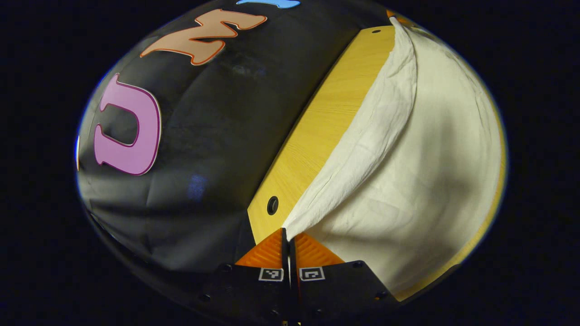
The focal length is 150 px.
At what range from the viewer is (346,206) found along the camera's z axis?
0.167m

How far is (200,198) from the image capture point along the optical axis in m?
0.399

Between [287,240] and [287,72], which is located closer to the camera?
[287,240]

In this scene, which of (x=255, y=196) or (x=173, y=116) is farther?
(x=255, y=196)

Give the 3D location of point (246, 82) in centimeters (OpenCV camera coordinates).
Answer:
(-12.0, -26.1, 32.9)

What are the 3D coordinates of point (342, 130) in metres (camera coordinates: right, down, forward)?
(0.102, -0.077, 0.263)

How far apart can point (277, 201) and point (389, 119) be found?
320 mm

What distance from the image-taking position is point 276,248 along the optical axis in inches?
3.75

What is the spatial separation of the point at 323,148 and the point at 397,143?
165 mm

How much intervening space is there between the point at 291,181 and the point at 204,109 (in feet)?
1.030

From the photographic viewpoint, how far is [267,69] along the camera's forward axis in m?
0.334

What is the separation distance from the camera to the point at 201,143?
345 millimetres

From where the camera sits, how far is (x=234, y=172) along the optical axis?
0.436 meters

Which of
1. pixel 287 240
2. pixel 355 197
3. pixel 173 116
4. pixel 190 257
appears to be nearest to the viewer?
pixel 287 240

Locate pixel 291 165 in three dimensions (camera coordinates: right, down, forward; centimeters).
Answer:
(0.3, 0.0, 37.3)

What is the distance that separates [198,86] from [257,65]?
0.585 feet

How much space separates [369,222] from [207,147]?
414 mm

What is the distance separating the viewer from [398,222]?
113 mm

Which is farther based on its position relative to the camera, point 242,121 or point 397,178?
point 242,121

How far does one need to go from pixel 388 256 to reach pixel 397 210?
2.39 inches

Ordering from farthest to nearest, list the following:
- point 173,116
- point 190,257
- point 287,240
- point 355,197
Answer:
point 190,257, point 173,116, point 355,197, point 287,240

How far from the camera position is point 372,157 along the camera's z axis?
0.140m

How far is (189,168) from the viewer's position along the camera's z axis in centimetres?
35.2
